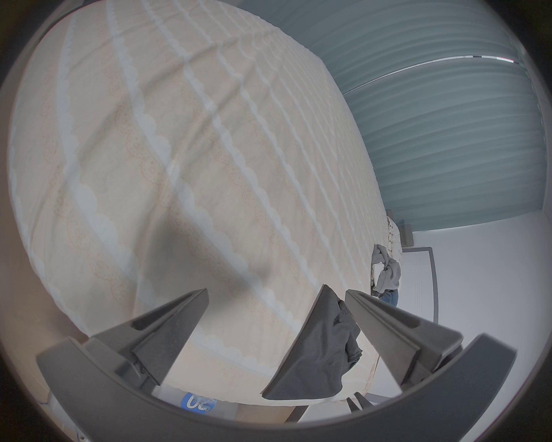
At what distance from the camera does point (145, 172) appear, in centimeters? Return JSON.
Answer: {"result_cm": 9.3}
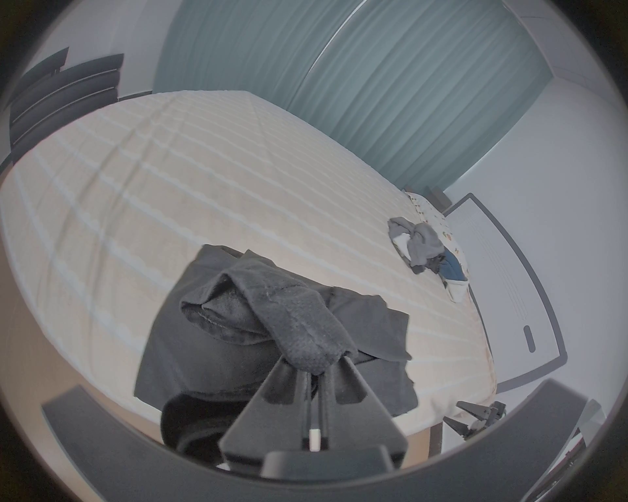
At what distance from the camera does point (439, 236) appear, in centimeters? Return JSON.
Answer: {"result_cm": 86.1}
